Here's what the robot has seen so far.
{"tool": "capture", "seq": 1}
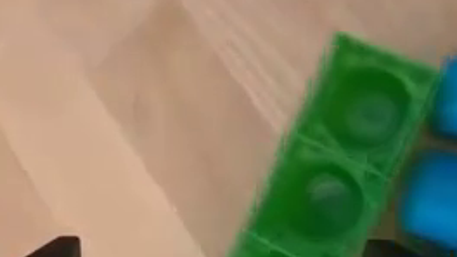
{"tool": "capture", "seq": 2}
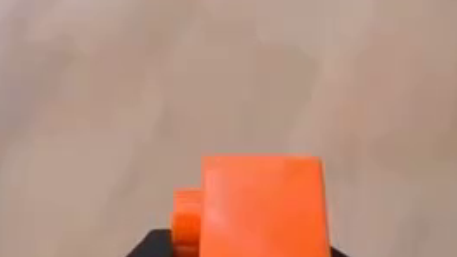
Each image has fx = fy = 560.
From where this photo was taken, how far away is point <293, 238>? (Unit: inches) Approximately 3.3 inches
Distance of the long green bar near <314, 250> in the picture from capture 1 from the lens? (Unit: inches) Approximately 6.3 inches
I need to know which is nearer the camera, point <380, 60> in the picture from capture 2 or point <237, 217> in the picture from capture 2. Point <237, 217> in the picture from capture 2
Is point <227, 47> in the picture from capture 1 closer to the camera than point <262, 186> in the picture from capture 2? No
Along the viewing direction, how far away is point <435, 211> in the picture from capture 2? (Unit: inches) Approximately 6.3 inches
